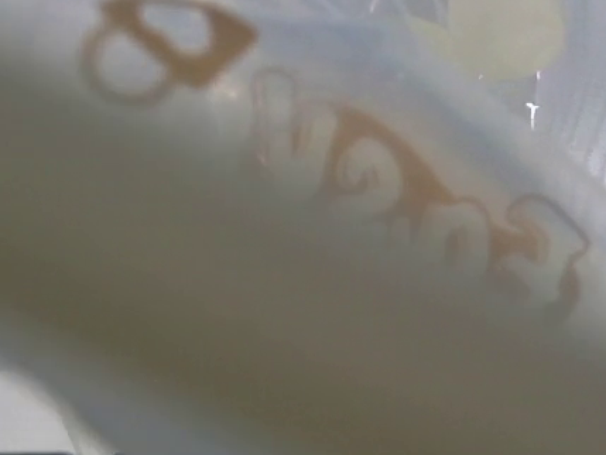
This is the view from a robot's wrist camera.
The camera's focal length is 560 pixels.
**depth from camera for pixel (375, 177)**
141 mm

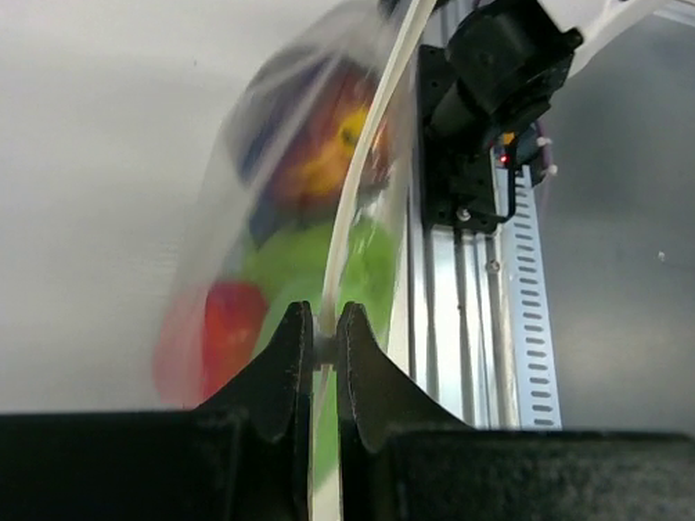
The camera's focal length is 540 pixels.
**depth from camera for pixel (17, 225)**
362 mm

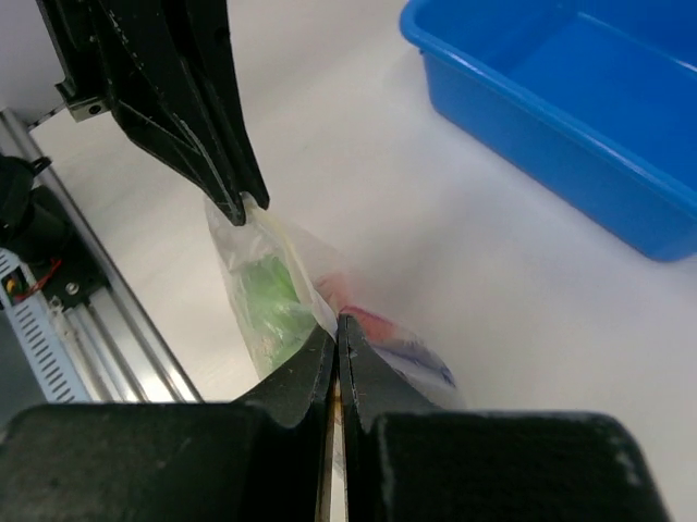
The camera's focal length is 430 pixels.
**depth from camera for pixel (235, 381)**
435 mm

